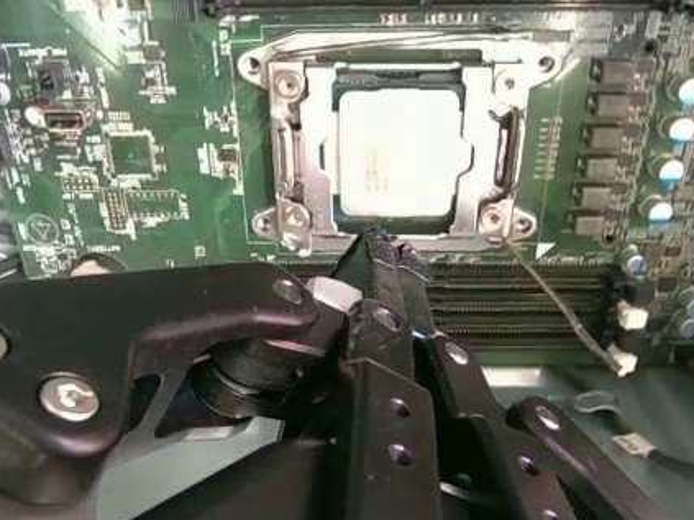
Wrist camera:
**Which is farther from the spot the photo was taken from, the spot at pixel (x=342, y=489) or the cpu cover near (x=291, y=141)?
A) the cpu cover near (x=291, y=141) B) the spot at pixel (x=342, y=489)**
A) the cpu cover near (x=291, y=141)

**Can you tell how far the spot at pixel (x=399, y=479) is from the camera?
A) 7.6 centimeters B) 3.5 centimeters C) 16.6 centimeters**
A) 7.6 centimeters

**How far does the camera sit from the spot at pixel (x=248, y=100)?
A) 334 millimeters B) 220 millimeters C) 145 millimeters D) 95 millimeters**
B) 220 millimeters

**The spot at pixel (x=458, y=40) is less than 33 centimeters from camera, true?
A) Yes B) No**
A) Yes

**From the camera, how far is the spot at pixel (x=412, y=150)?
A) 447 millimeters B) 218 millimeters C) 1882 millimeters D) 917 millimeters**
B) 218 millimeters

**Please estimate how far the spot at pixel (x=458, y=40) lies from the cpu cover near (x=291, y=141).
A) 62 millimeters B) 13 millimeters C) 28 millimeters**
A) 62 millimeters

